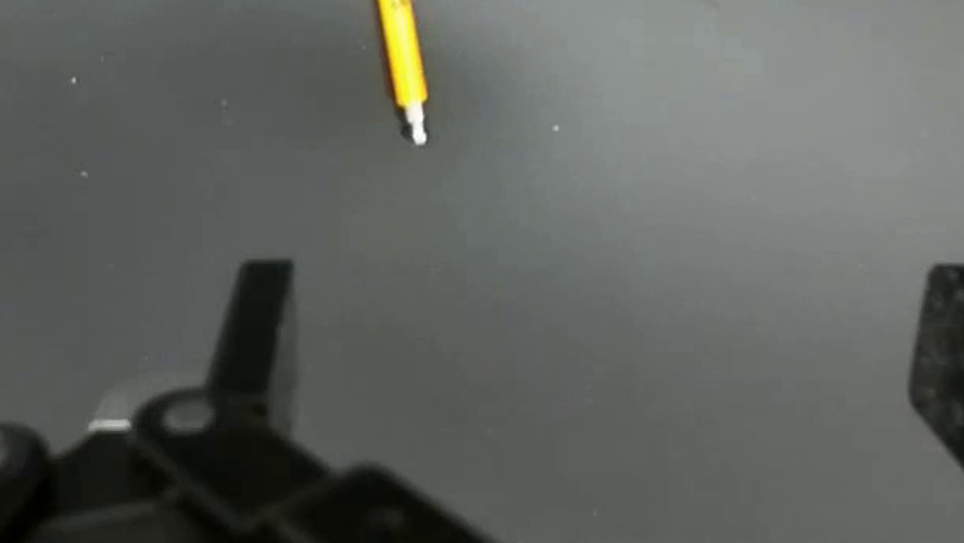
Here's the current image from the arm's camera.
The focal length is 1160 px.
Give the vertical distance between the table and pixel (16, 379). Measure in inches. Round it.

0in

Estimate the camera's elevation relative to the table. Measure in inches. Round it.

12in

